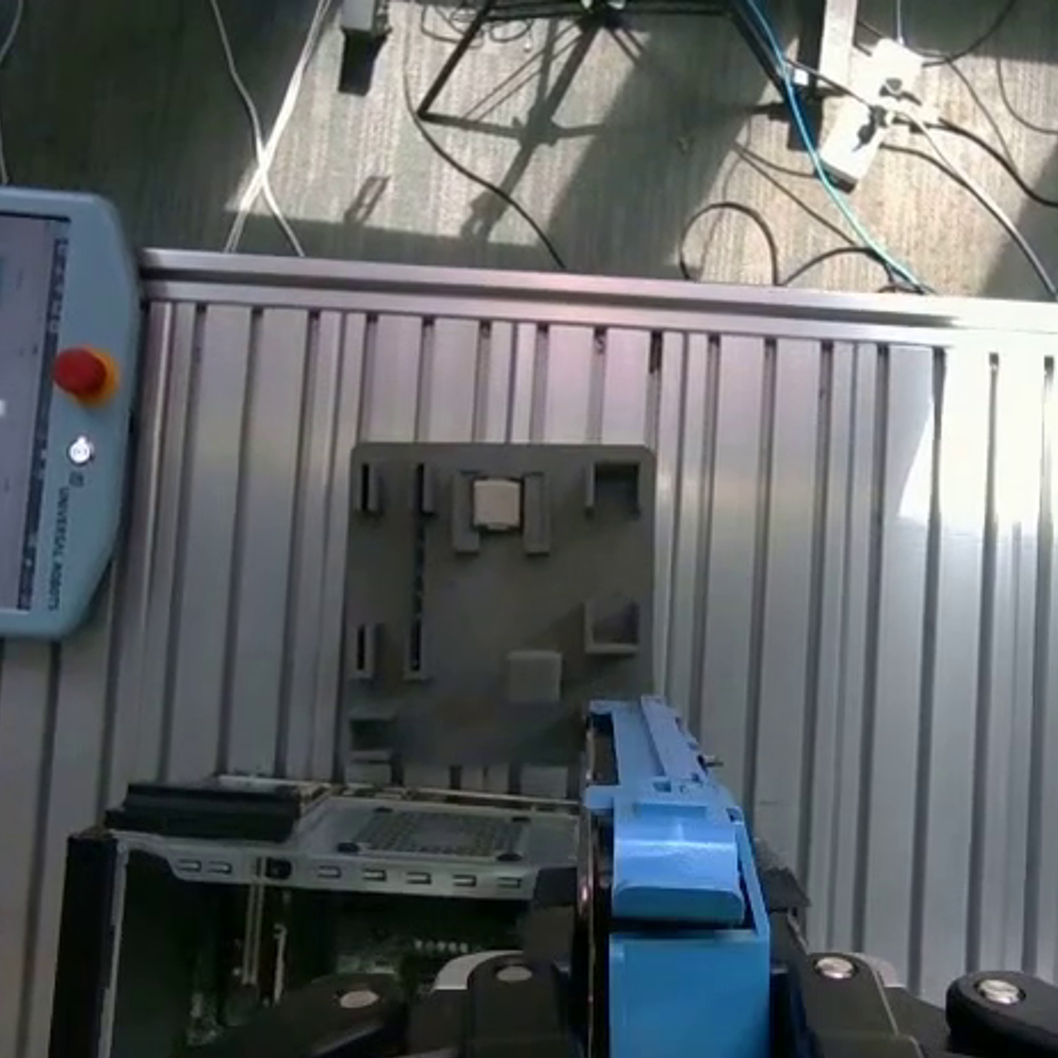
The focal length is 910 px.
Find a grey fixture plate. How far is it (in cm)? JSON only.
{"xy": [504, 594], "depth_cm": 61.4}
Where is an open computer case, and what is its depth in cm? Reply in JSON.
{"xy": [193, 914], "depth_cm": 57.9}
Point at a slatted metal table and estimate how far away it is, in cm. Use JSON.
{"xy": [972, 575], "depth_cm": 63.3}
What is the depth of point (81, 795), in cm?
61.2
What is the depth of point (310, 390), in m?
0.630
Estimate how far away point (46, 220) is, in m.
0.600
